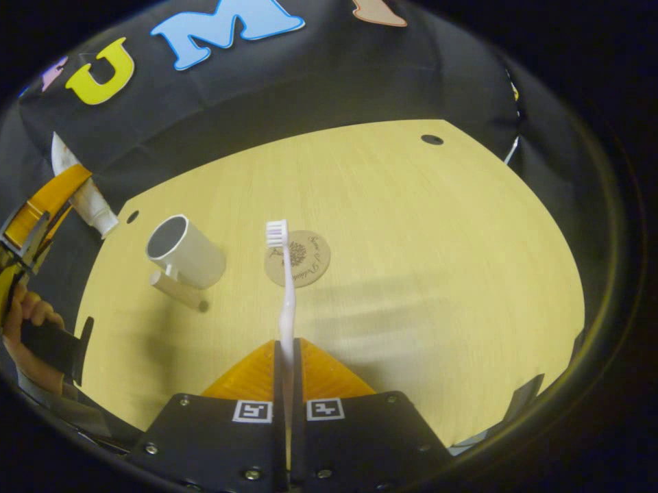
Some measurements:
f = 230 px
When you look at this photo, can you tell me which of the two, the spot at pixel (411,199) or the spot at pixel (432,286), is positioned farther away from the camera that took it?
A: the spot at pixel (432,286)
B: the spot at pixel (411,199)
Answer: B
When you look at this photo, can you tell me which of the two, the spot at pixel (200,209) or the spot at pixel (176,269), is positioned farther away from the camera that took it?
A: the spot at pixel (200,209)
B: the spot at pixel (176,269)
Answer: A
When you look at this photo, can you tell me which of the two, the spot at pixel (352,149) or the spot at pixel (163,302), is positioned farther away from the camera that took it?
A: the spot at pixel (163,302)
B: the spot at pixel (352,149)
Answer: B
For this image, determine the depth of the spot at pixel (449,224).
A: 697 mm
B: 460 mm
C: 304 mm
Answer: C
